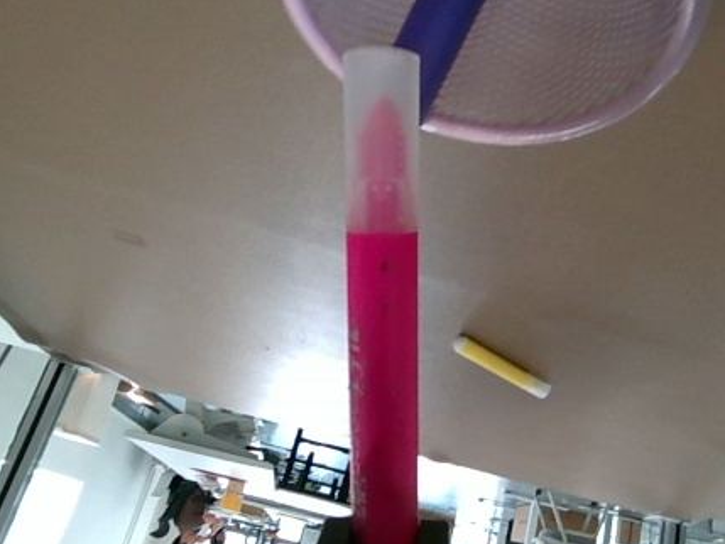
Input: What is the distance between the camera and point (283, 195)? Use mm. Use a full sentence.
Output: The distance between the lens and point (283, 195) is 437 mm.
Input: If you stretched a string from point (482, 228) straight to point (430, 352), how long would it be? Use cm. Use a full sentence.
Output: Taking depth into account, point (482, 228) and point (430, 352) are 26 cm apart.
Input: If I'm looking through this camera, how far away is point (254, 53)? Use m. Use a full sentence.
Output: Looking through the camera, point (254, 53) is about 0.32 m away.
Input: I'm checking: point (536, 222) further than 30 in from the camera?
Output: No
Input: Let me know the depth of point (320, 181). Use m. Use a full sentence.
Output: The camera is separated from point (320, 181) by 0.41 m.
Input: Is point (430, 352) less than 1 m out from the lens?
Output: Yes
